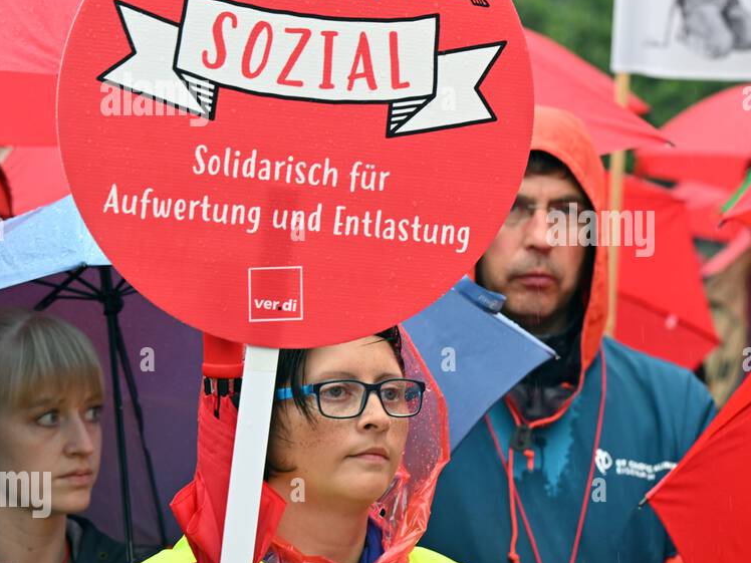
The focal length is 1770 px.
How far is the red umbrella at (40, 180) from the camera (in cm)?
545.7
